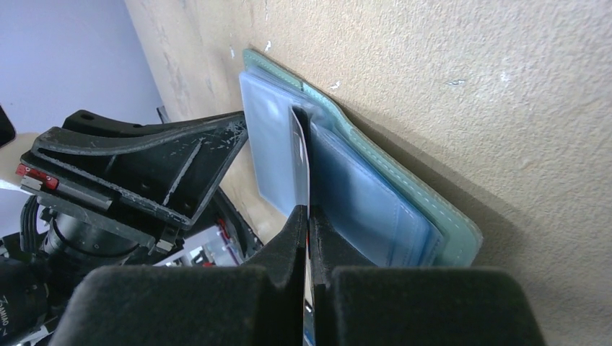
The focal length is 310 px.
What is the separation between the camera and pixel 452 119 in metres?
0.090

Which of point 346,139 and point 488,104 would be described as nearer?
point 488,104

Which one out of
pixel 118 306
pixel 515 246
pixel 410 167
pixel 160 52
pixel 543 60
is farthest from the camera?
pixel 160 52

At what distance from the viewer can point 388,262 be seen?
12.6 centimetres

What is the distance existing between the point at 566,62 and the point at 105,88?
0.682 m

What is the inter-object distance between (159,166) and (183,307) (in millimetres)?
192

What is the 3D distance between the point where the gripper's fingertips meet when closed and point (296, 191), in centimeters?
3.2

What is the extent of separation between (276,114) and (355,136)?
5.7cm

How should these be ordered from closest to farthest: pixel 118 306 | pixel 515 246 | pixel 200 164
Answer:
pixel 118 306
pixel 515 246
pixel 200 164

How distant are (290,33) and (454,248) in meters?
0.111

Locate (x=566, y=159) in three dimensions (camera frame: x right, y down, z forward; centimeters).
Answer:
(5.7, -0.4, 7.0)

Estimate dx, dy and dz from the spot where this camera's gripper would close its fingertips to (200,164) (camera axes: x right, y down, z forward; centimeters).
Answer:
(-7.2, -2.4, 5.8)

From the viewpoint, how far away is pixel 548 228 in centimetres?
7.9

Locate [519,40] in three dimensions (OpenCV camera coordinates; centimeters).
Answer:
(4.5, -3.0, 6.7)

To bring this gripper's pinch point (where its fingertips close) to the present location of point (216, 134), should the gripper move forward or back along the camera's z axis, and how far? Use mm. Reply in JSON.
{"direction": "forward", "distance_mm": 52}

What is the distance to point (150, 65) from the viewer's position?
0.521 m

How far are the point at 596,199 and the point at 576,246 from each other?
0.57 inches

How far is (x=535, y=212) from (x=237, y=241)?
0.399 m

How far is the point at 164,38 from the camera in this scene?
351 millimetres

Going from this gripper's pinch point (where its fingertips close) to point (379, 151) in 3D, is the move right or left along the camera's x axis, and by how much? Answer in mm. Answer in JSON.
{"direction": "right", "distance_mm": 27}

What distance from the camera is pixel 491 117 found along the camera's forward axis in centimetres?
8.0

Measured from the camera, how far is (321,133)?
0.132 metres

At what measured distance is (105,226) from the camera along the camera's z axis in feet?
0.634

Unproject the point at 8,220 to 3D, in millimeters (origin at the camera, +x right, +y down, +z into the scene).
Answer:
(-565, 79, 577)

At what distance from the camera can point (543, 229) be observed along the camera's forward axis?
0.081 meters

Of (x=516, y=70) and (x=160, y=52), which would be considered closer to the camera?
(x=516, y=70)

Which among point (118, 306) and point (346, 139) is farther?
point (346, 139)
